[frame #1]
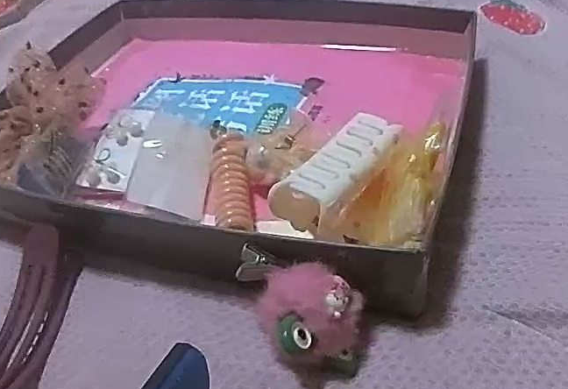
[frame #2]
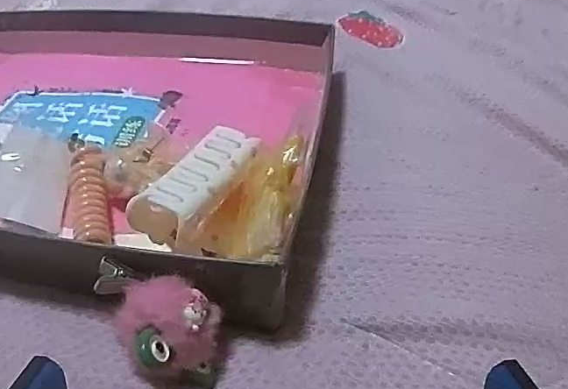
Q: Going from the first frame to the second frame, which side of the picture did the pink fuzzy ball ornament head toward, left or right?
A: Left.
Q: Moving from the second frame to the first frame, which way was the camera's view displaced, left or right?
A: Left.
